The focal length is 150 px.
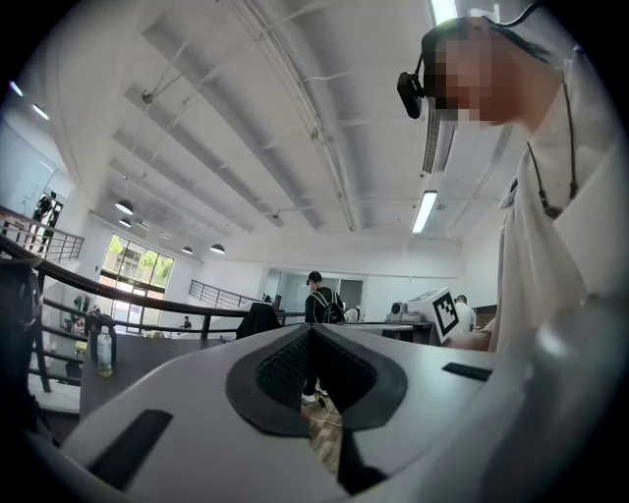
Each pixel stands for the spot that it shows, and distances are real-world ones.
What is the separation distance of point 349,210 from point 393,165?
1.339 metres

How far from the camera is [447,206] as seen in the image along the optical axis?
7.526 ft

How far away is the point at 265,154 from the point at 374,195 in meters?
2.284

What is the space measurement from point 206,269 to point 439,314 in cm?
758.4

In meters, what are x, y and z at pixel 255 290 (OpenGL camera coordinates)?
(-2.016, -1.398, -4.966)

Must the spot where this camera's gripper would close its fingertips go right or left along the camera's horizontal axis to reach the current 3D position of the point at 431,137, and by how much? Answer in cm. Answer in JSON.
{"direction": "right", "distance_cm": 134.4}

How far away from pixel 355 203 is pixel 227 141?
9.401ft

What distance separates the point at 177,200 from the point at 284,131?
4.440 m

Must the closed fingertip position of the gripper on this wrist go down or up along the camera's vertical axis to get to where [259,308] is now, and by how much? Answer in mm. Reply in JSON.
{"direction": "down", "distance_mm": 589}

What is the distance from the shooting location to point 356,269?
384.3 cm

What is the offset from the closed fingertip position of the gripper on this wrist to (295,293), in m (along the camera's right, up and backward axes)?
(-0.633, -1.534, -5.290)

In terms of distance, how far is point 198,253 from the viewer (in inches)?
233.86

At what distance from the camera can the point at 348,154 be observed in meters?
2.148

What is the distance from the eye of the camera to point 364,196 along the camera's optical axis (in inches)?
113.80

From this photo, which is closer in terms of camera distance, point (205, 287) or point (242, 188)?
point (242, 188)

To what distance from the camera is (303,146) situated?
2211mm

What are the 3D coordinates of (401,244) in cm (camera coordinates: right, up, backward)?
(234.0, 17.8, -353.8)

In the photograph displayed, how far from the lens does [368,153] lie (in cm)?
205.4

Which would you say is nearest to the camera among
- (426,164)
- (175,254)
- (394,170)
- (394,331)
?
(394,331)

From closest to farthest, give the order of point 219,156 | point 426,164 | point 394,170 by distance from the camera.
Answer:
point 426,164 → point 394,170 → point 219,156

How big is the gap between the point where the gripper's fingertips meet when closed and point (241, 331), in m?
1.565

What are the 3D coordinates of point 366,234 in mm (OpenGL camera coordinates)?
(1511, 466, -3992)

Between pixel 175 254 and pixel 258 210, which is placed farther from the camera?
pixel 175 254

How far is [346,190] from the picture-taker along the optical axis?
268.6cm

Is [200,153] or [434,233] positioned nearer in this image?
[200,153]

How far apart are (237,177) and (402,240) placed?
448.3cm

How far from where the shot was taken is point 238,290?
5.142 meters
